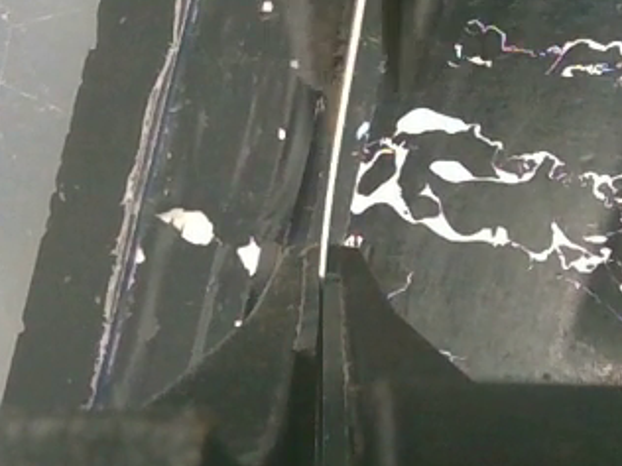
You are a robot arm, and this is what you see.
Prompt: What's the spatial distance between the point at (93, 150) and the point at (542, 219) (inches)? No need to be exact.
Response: around 8 in

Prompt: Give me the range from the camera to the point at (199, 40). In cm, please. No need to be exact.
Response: around 35 cm

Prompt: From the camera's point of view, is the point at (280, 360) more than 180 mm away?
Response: no

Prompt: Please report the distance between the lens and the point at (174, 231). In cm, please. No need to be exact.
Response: around 34 cm

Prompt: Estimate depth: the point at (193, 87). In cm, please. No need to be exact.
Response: around 35 cm

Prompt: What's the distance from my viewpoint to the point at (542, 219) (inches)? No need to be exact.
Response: around 10 in

